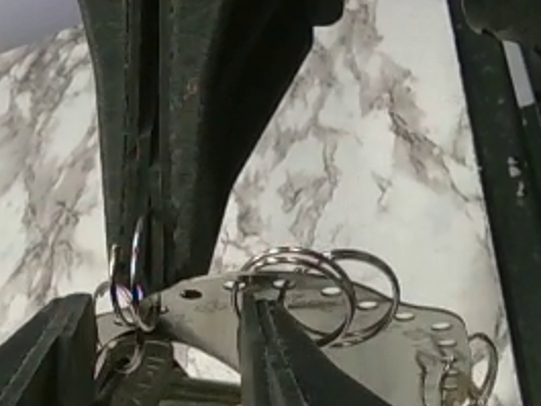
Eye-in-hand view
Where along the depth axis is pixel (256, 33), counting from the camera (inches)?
6.5

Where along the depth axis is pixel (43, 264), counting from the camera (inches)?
24.1

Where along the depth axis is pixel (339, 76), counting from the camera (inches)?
23.6

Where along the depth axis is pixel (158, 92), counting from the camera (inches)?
5.8

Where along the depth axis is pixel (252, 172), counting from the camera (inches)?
22.8

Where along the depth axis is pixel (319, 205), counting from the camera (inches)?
21.2

